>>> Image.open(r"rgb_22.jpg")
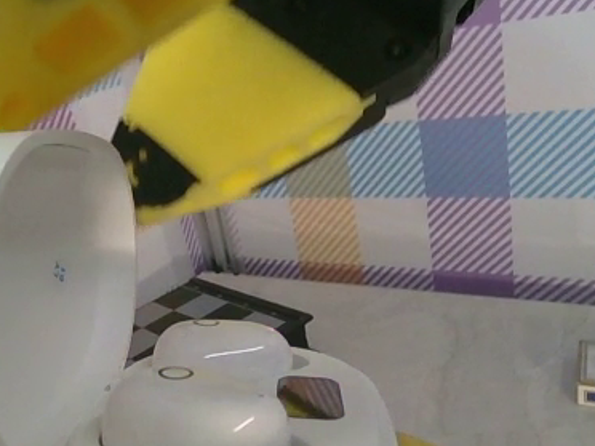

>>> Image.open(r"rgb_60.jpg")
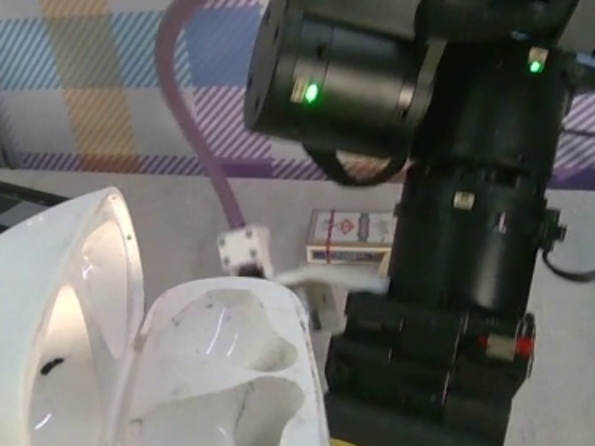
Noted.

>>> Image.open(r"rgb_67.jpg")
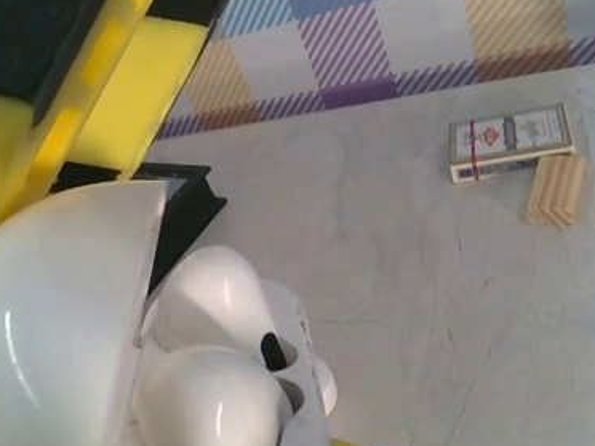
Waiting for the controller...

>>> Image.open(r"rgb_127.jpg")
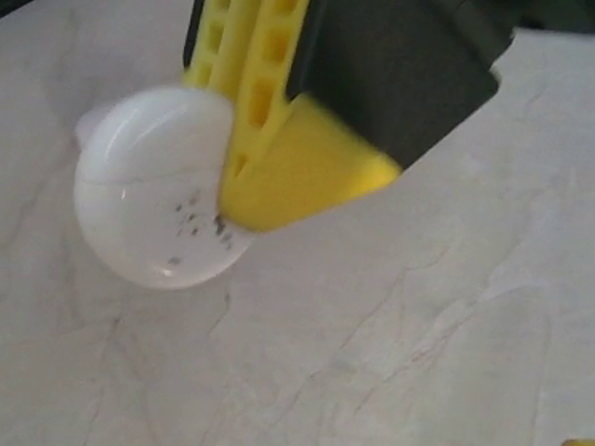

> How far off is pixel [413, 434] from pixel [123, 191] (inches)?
roughly 7.0 inches
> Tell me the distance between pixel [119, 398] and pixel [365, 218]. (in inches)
roughly 6.2 inches
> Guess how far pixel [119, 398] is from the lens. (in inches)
roughly 10.4 inches
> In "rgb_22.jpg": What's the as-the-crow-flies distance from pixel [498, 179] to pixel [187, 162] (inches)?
roughly 22.9 inches
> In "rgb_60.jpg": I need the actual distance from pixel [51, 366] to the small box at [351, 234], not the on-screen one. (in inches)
roughly 19.1 inches
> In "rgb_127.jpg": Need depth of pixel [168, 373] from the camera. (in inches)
roughly 10.8 inches
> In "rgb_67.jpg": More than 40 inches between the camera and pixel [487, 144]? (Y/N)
N
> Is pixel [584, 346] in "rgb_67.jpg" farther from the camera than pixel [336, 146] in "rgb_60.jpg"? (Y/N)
Y
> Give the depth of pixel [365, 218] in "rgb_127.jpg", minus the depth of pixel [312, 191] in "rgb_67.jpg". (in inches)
-9.5 inches
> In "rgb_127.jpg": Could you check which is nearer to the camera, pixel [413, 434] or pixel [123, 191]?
pixel [123, 191]
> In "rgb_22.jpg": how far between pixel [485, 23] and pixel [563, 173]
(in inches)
roughly 6.5 inches
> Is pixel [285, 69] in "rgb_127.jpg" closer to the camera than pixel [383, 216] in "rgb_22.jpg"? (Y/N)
Y
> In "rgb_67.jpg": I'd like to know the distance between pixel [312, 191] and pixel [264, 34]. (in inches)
roughly 9.8 inches
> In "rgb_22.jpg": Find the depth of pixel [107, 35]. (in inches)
roughly 3.0 inches
